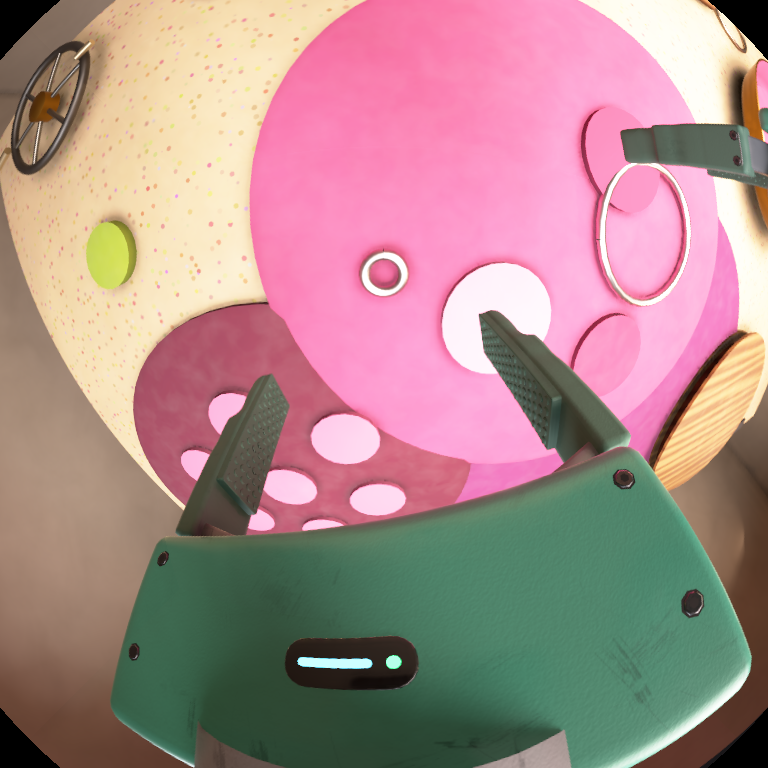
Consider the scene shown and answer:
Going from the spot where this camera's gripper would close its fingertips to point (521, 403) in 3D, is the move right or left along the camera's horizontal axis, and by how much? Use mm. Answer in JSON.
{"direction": "right", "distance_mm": 54}

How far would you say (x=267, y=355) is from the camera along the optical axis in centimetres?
45.0

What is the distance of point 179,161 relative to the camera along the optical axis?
0.285 meters

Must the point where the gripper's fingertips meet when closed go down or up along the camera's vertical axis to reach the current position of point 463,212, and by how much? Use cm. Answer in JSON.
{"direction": "up", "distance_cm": 21.5}

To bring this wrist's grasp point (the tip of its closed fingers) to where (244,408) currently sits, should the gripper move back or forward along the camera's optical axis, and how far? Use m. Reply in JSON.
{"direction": "back", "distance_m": 0.024}

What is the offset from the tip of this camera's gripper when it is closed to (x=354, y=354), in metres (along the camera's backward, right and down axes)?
(-0.309, -0.041, -0.034)

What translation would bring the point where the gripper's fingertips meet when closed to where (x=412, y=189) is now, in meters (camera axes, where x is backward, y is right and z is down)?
(-0.182, 0.039, -0.236)

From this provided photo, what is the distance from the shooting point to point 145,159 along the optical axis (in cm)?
26.8

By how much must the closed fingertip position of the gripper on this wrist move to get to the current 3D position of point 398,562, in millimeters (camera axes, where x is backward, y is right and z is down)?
(106, 6, 37)

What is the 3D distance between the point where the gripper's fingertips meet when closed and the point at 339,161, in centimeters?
31.4

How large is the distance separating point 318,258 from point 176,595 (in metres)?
0.396

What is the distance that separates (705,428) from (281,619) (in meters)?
1.226

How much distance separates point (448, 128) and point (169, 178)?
0.402 m

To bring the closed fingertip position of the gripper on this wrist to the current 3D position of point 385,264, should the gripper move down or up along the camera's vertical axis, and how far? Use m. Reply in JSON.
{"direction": "up", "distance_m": 0.149}

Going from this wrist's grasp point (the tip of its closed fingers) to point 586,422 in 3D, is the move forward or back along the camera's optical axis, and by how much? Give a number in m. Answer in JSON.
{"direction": "back", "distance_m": 0.082}

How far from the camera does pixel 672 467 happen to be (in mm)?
676

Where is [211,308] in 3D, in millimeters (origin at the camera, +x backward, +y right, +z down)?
(-420, -276, -121)

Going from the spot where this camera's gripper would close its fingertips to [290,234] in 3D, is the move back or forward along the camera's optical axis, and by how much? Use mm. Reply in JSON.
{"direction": "forward", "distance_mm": 206}

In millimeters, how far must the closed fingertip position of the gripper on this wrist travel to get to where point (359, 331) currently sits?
298

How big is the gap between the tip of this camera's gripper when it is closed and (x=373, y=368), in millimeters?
325
